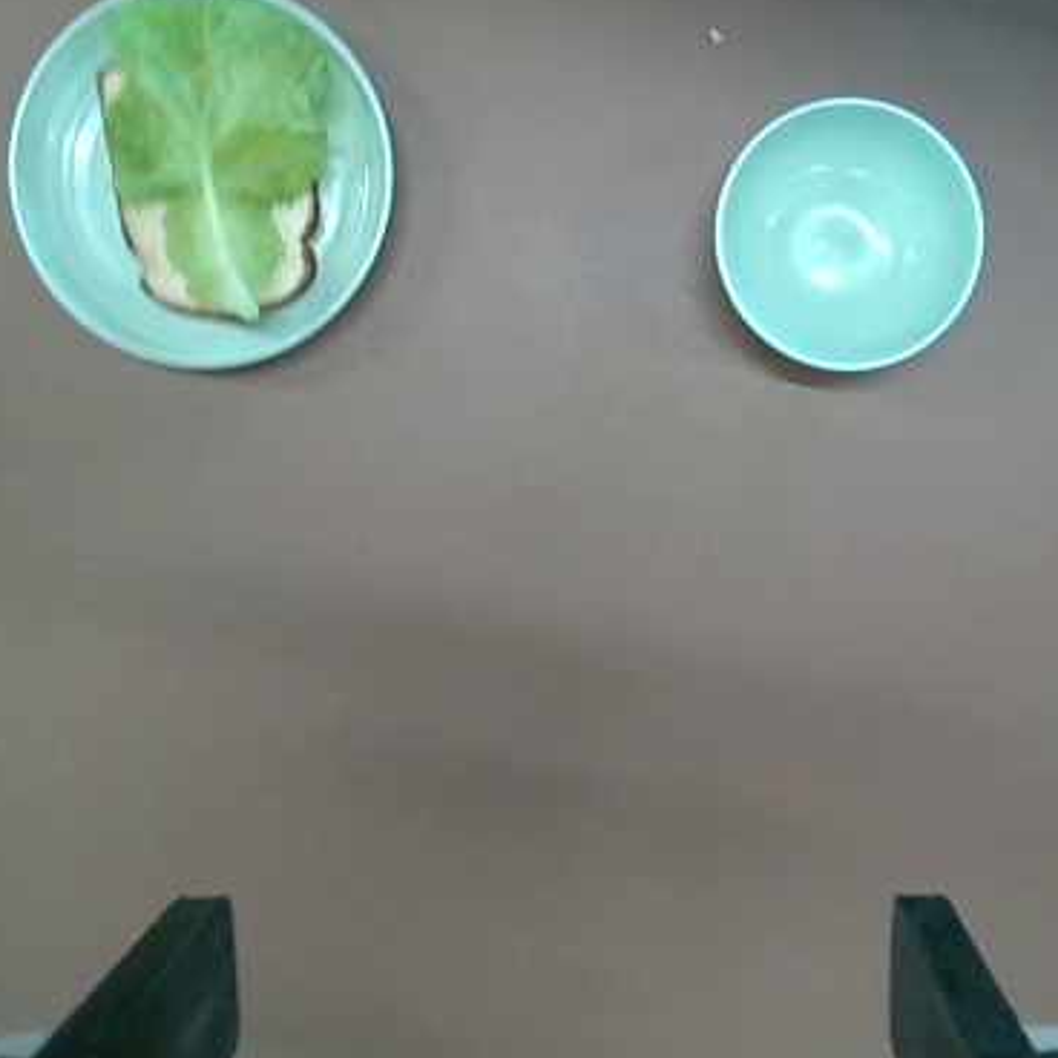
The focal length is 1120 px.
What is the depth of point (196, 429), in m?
0.607
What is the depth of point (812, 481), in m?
0.614
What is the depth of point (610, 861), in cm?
62.5
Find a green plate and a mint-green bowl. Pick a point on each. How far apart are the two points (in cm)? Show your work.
Green plate: pixel (61, 191), depth ≈ 58.5 cm
Mint-green bowl: pixel (846, 211), depth ≈ 59.0 cm
Gap across the image ≈ 41.5 cm
Depth gap = 59.0 − 58.5 = 0.5 cm
Distance = √(gap across the image² + depth gap²) = √(41.5² + 0.5²) = 41.5 cm
